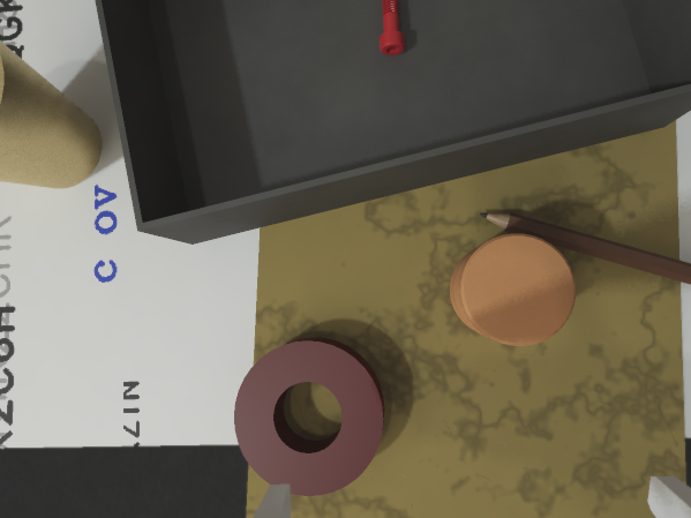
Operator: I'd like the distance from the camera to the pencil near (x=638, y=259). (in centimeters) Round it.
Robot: About 22 cm.
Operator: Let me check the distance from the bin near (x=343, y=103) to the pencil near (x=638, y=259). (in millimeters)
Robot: About 162 mm.
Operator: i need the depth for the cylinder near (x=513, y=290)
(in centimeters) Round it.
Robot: About 19 cm.
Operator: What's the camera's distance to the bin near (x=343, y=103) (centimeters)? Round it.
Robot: About 24 cm.
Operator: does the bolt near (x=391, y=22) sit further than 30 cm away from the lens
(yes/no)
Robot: No.
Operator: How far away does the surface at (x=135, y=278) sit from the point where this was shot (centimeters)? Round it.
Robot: About 25 cm.
